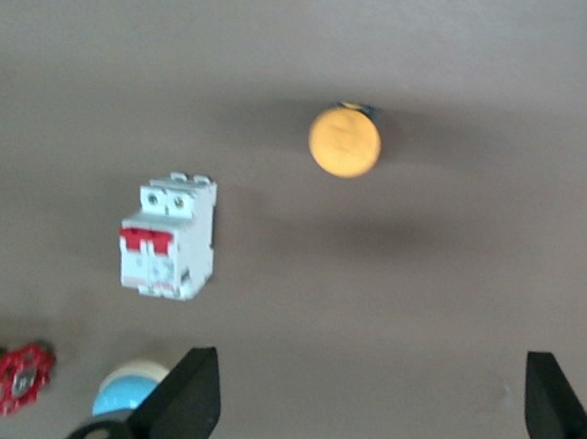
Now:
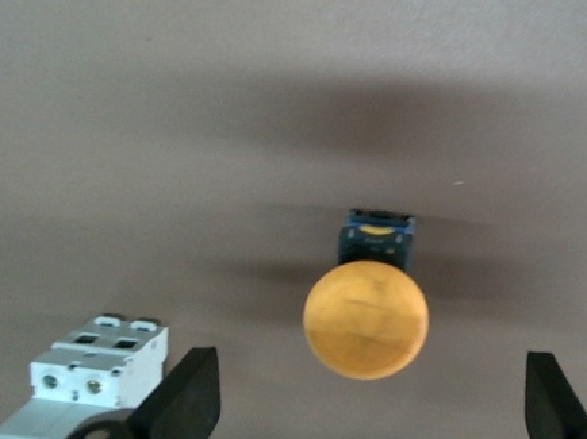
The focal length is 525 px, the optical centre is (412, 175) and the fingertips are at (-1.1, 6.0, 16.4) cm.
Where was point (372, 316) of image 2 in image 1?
[347, 138]
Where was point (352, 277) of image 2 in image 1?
[337, 115]
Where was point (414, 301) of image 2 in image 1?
[372, 131]
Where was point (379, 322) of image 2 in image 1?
[351, 141]
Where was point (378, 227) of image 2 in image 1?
[353, 105]
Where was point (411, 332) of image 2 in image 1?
[369, 148]
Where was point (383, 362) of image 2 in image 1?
[353, 164]
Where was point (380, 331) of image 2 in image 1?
[352, 146]
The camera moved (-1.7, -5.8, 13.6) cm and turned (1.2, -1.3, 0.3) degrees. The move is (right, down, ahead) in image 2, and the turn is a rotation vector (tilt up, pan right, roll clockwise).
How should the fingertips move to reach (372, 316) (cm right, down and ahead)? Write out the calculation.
Same point in image 1: (347, 138)
Lens distortion: small
With the camera's turn undone = (347, 138) rotated by (-1.2, 1.3, -0.3) degrees = (359, 149)
Parallax in y = 149 - 316 = -167 px
Pixels from centre = 149 - 175 = -26 px
Depth = (focal length * move down - pixels from centre * move ahead) / parallax = (525 * (-5.8) - (-26) * 13.6) / (-167) = (-3045 - (-353.6)) / (-167) = -2691.4 / (-167) = 16.1 cm
Right of the camera = (x - centre x) * depth / focal length = (372 - 412) * 16.1 / 525 = -1.2 cm
Down from the camera = (y - centre y) * depth / focal length = (316 - 175) * 16.1 / 525 = 4.3 cm
From the fingertips = (right, down, depth) - fingertips = (-1.2, 4.3, 16.1) - (-1.1, 6.0, 16.4) = (-0.1, -1.7, -0.3) cm
Between the fingers? maybe
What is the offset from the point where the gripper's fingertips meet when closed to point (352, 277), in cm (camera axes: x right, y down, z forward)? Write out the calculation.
Same point in image 1: (337, 115)
Lens distortion: small
With the camera's turn undone = (337, 115) rotated by (-1.2, 1.3, -0.3) degrees = (349, 127)
Parallax in y = 127 - 277 = -150 px
Pixels from centre = 127 - 175 = -48 px
Depth = (focal length * move down - pixels from centre * move ahead) / parallax = (525 * (-5.8) - (-48) * 13.6) / (-150) = (-3045 - (-652.8)) / (-150) = -2392.2 / (-150) = 15.9 cm
Right of the camera = (x - centre x) * depth / focal length = (352 - 412) * 15.9 / 525 = -1.8 cm
Down from the camera = (y - centre y) * depth / focal length = (277 - 175) * 15.9 / 525 = 3.1 cm
From the fingertips = (right, down, depth) - fingertips = (-1.8, 3.1, 15.9) - (-1.1, 6.0, 16.4) = (-0.7, -2.9, -0.5) cm
Between the fingers? no
